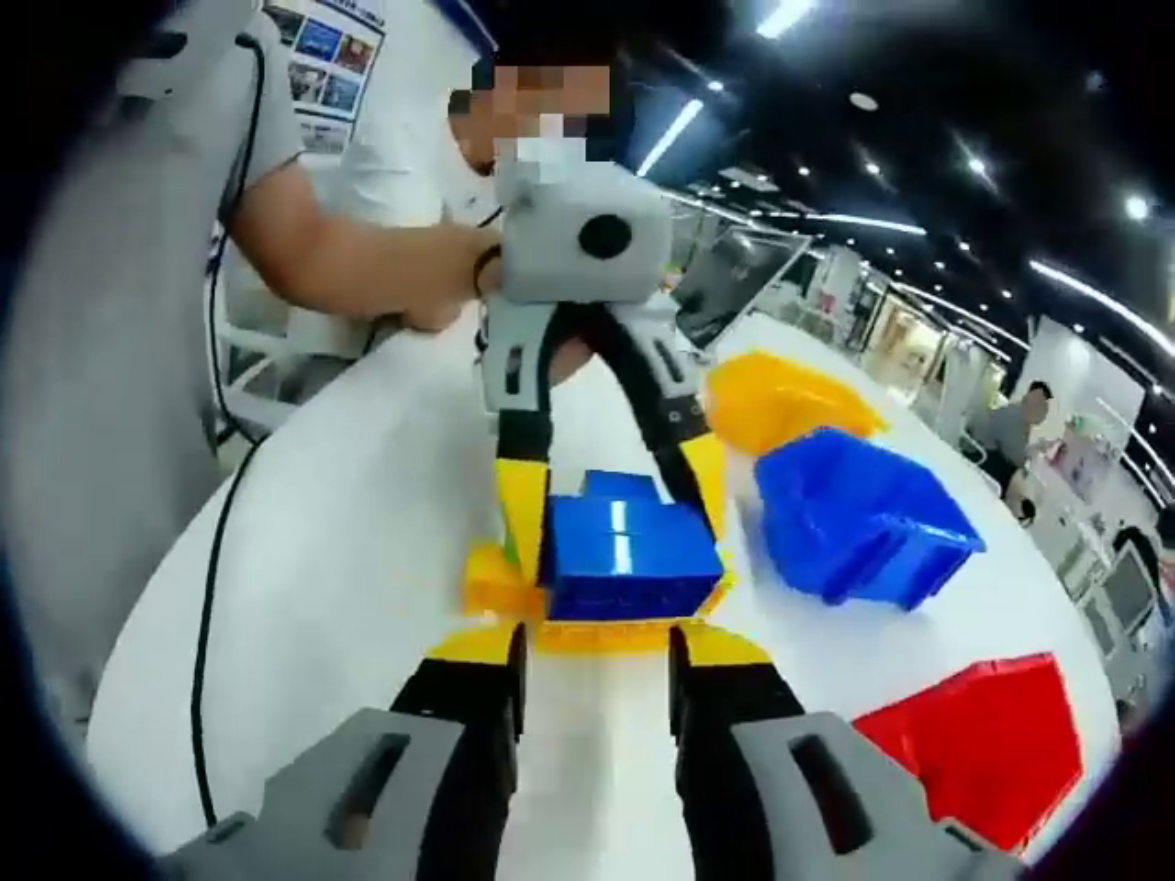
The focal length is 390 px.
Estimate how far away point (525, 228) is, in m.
0.129
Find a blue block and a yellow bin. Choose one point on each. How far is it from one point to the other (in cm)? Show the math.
Blue block: pixel (601, 485), depth ≈ 16.6 cm
Yellow bin: pixel (768, 399), depth ≈ 32.8 cm
Offset across the image ≈ 16.6 cm
Depth offset = 32.8 - 16.6 = 16.2 cm
Straight-line distance = √(offset across the image² + depth offset²) = √(16.6² + 16.2²) = 23.2 cm
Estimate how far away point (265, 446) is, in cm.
20.2
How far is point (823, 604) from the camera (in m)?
0.209
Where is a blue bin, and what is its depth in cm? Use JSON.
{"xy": [863, 524], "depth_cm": 17.7}
